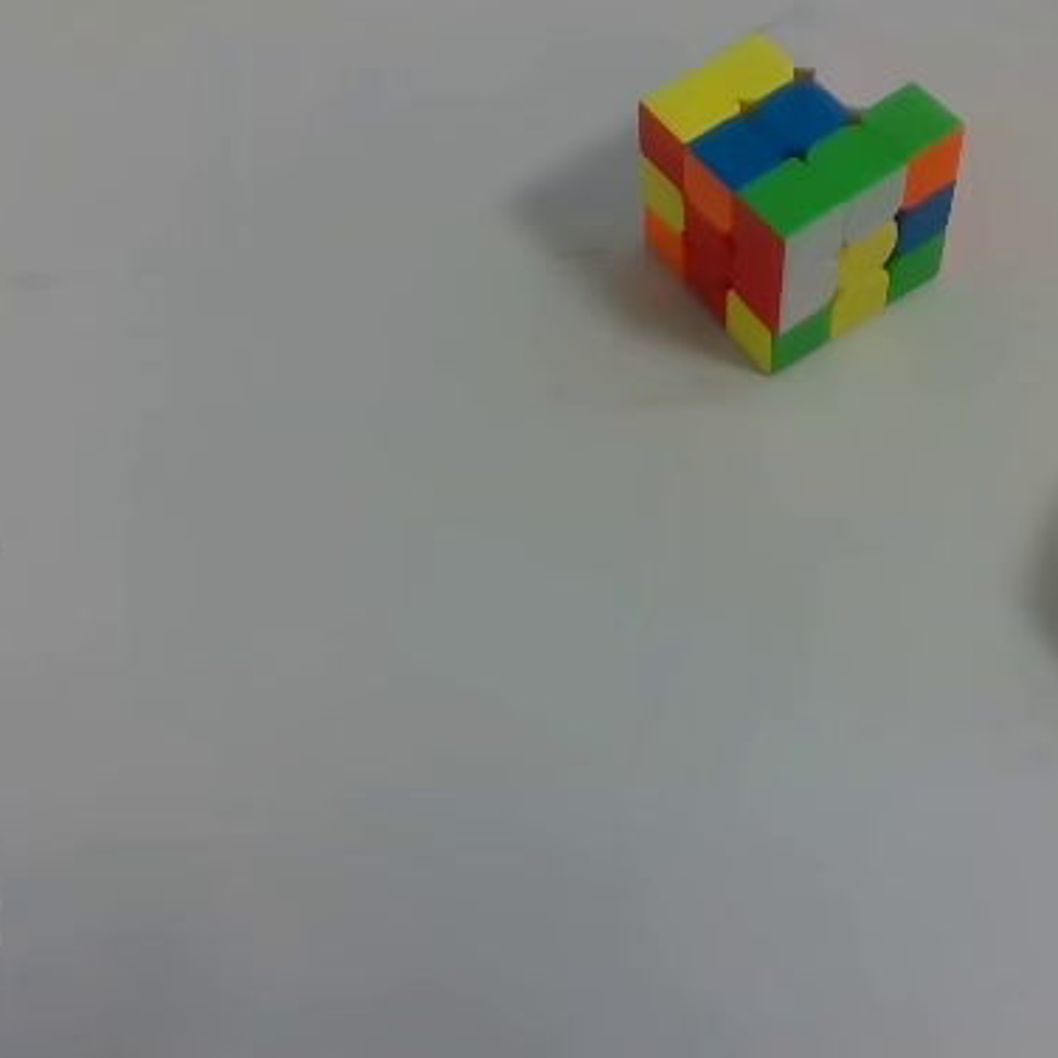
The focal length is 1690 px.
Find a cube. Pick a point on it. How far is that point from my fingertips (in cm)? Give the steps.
Where the fingertips would meet: pixel (673, 828), depth ≈ 12.0 cm
Cube: pixel (797, 184), depth ≈ 33.7 cm
Ahead = object depth - fingertip depth = 33.7 - 12.0 = 21.7 cm
Right of the fingertips ≈ 3.3 cm
Down from the fingertips ≈ -7.2 cm
Distance = sqrt(ahead^2 + right^2 + down^2) = sqrt(21.7^2 + 3.3^2 + (-7.2)^2) = 23.1 cm
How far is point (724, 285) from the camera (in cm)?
37.0
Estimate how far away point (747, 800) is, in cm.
32.1
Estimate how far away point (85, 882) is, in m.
0.32
